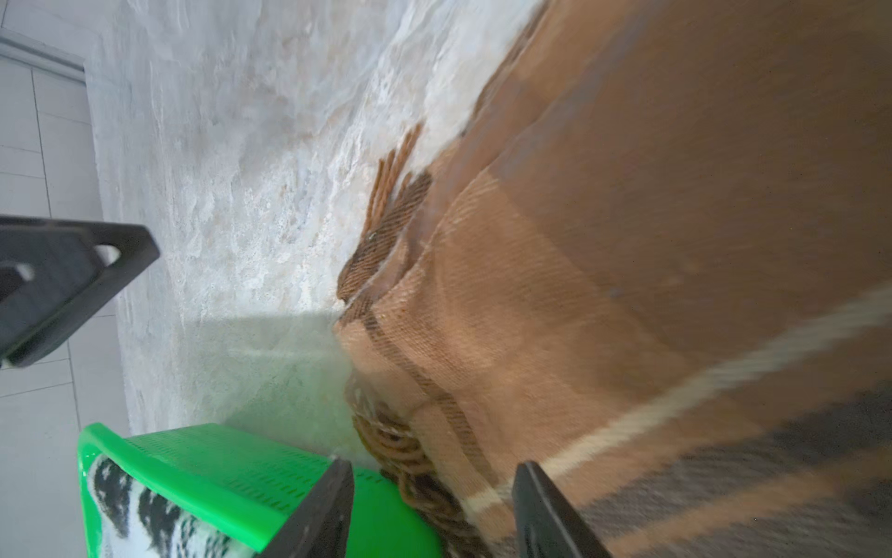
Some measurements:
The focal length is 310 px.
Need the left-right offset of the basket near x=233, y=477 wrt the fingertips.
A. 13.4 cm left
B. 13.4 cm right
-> A
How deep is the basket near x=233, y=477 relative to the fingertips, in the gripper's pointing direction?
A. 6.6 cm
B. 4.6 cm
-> A
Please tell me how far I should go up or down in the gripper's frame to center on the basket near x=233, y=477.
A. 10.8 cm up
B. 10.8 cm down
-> B
